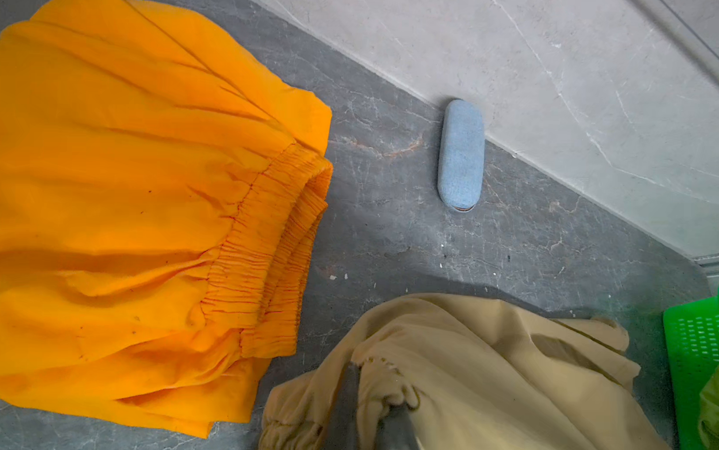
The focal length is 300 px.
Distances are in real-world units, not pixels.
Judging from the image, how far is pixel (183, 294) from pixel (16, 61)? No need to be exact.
203 millimetres
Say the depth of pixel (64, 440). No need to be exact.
205 millimetres
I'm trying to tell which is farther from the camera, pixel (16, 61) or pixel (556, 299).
pixel (556, 299)
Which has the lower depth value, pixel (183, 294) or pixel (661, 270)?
pixel (183, 294)
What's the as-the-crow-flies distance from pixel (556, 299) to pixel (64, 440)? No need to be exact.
525 millimetres
